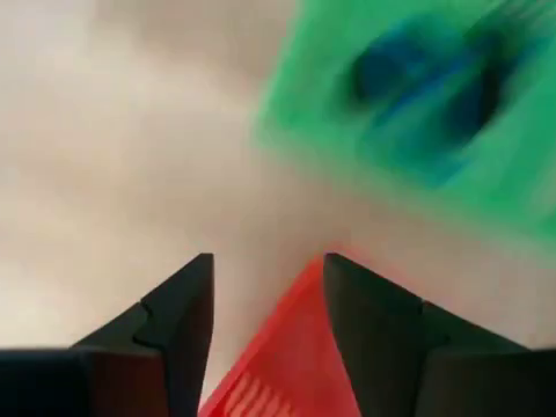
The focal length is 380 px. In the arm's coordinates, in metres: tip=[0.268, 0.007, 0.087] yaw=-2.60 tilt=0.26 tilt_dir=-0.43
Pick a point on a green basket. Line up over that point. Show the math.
Green basket: pixel (529, 187)
Going straight down, the gripper lands at: (285, 214)
Offset right in the image: about 0.123 m
Offset up in the image: about 0.018 m
Image right, in the arm's axes = (cos(yaw), sin(yaw)) = (cos(-2.60), sin(-2.60)) = (-0.857, -0.516)
Image up, in the arm's axes = (-sin(yaw), cos(yaw)) = (0.516, -0.857)
Move = offset right * image right + offset up * image up = 0.123 * (-0.857, -0.516) + 0.018 * (0.516, -0.857) = (-0.096, -0.079) m
New position = tip + move = (0.268, 0.007) + (-0.096, -0.079) = (0.172, -0.072) m
Distance to move = sqrt((-0.096)^2 + (-0.079)^2) = 0.124 m
Lined up to begin with (within 0.02 m)? 0.124 >= 0.02, so no
